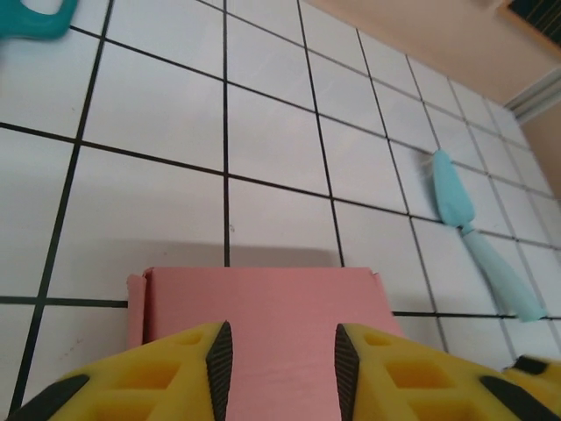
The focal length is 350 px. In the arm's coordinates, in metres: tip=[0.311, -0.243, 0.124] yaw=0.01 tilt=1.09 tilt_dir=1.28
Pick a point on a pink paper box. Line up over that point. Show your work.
Pink paper box: pixel (283, 313)
Where the gripper would land: (169, 379)
Offset right in the image: about 0.048 m
Offset up in the image: about 0.033 m
Image right, in the arm's axes = (cos(yaw), sin(yaw)) = (cos(0.01), sin(0.01)) = (1.000, 0.010)
Image up, in the arm's axes = (-sin(yaw), cos(yaw)) = (-0.010, 1.000)
Move = offset right * image right + offset up * image up = 0.048 * (1.000, 0.010) + 0.033 * (-0.010, 1.000) = (0.048, 0.033) m
New position = tip + move = (0.311, -0.243) + (0.048, 0.033) = (0.359, -0.210) m
Distance to move = sqrt(0.048^2 + 0.033^2) = 0.058 m
Lined up before moving (within 0.02 m)? 0.058 >= 0.02, so no
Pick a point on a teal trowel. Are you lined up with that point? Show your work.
Teal trowel: pixel (454, 205)
Where the gripper would land: (169, 379)
Offset right in the image: about 0.281 m
Offset up in the image: about 0.189 m
Image right, in the arm's axes = (cos(yaw), sin(yaw)) = (cos(0.01), sin(0.01)) = (1.000, 0.010)
Image up, in the arm's axes = (-sin(yaw), cos(yaw)) = (-0.010, 1.000)
Move = offset right * image right + offset up * image up = 0.281 * (1.000, 0.010) + 0.189 * (-0.010, 1.000) = (0.279, 0.192) m
New position = tip + move = (0.311, -0.243) + (0.279, 0.192) = (0.590, -0.051) m
Distance to move = sqrt(0.279^2 + 0.192^2) = 0.339 m
Lined up (within 0.02 m)? 0.339 >= 0.02, so no
